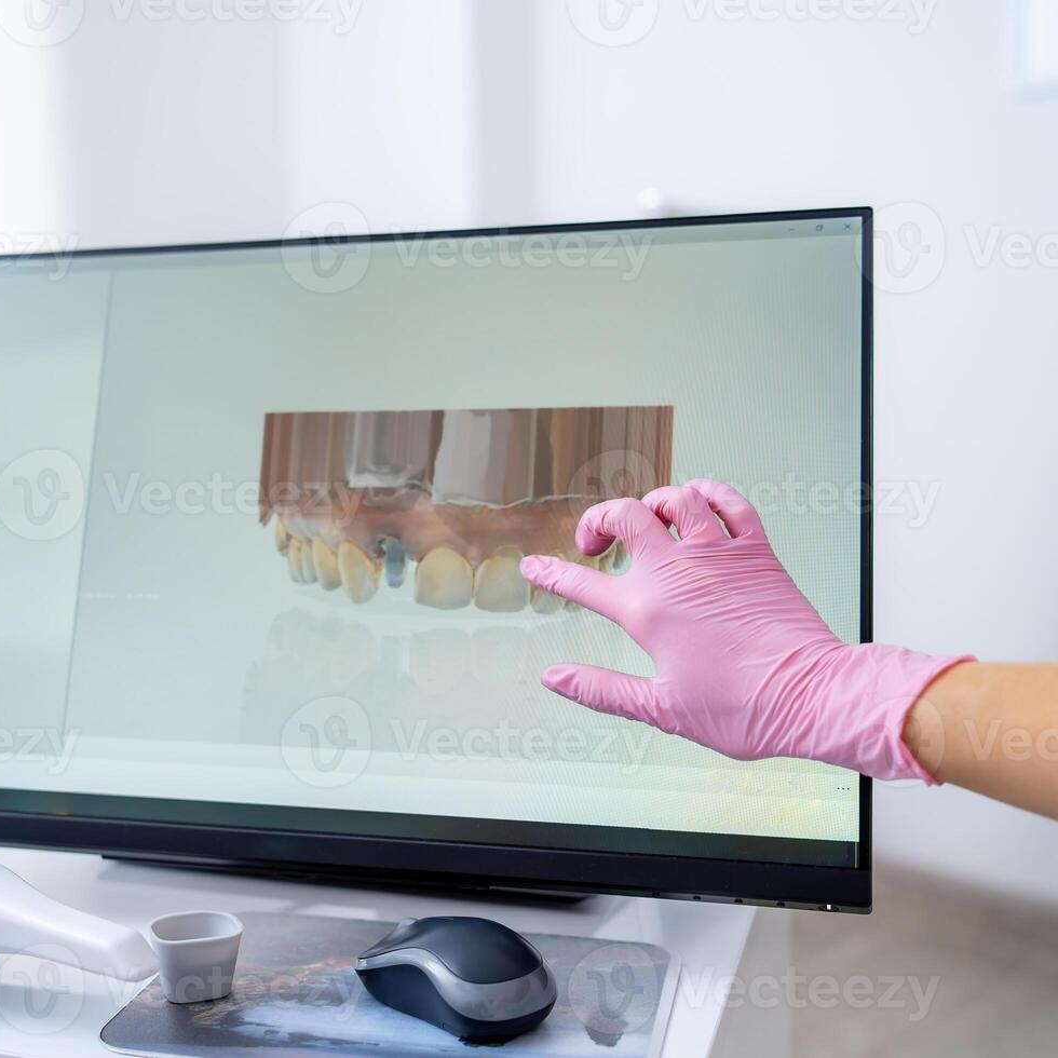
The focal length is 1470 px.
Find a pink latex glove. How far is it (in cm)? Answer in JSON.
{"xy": [731, 641], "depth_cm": 65.6}
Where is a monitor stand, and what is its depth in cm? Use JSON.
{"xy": [360, 881], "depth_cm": 80.3}
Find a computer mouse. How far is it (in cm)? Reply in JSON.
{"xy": [461, 976], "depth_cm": 63.9}
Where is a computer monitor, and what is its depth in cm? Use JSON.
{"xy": [343, 550], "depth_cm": 79.9}
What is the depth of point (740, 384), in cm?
75.1
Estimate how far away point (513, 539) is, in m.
0.781
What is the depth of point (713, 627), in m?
0.661
